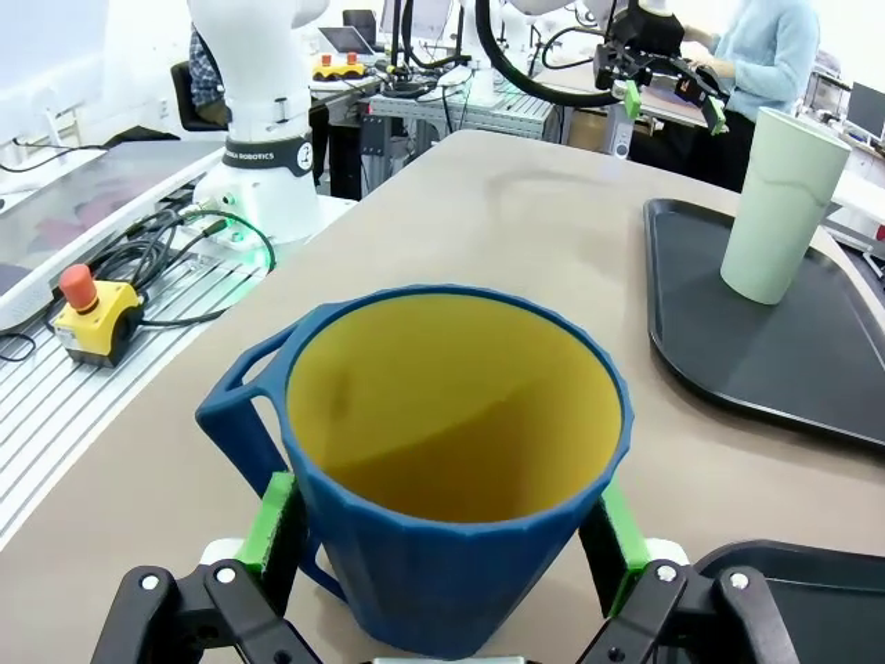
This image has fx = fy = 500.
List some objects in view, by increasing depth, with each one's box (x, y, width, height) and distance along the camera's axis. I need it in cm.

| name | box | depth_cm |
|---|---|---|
| light green cup | [720, 109, 130, 195] | 29.8 |
| black tray | [644, 199, 241, 246] | 31.9 |
| computer monitor | [0, 141, 221, 190] | 60.2 |
| black office chair | [170, 61, 54, 70] | 178.1 |
| computer monitor | [318, 26, 57, 29] | 220.7 |
| black office chair | [342, 10, 42, 43] | 315.6 |

